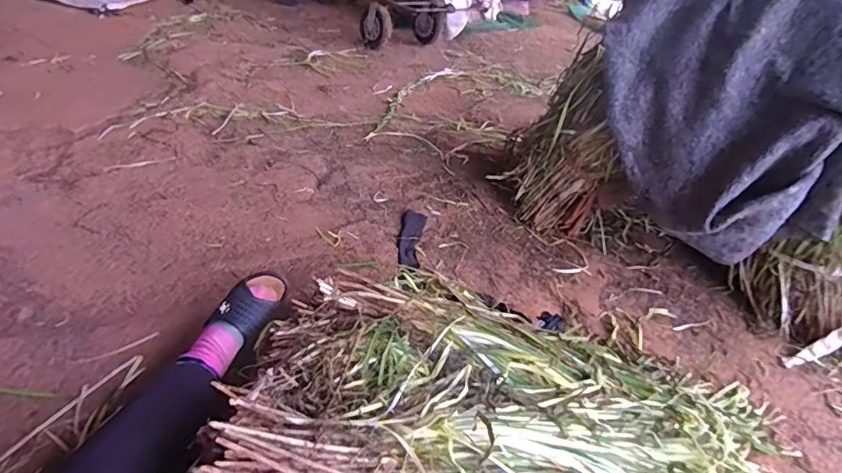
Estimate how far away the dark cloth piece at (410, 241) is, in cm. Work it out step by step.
Edge pixels: (414, 211), (406, 266)
True size ≈ 13.9 cm
Size in the image = √((414 - 406)² + (266 - 211)²) = 56 px
Focal length ≈ 490 px
Distance = focal length · true size / size in the image = 490 · 13.9 / 56 = 121.6 cm
